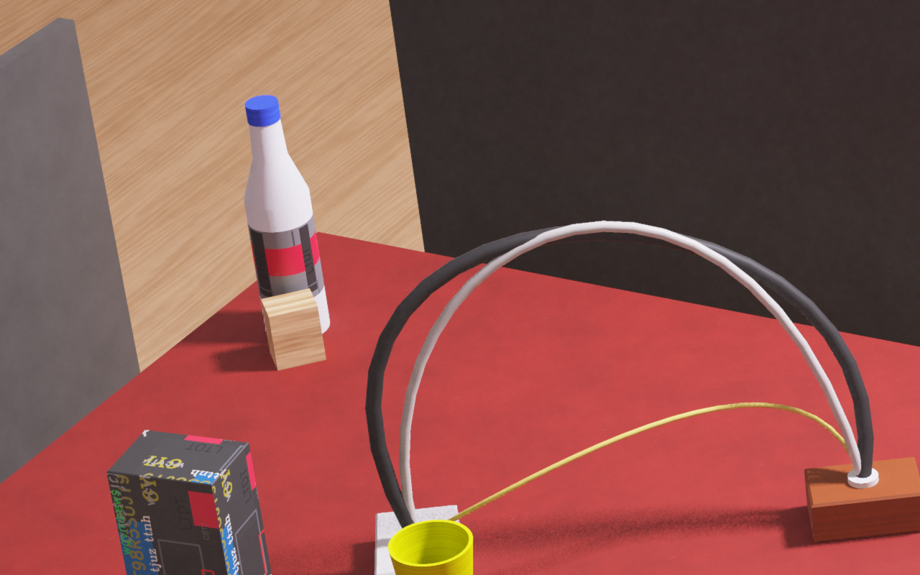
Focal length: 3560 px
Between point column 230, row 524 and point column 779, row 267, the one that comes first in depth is point column 230, row 524.
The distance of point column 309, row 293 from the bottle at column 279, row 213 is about 0.3 feet.
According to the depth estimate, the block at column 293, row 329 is 10.5 feet from the camera.
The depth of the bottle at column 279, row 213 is 10.5 feet.
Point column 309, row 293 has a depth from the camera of 10.6 feet.
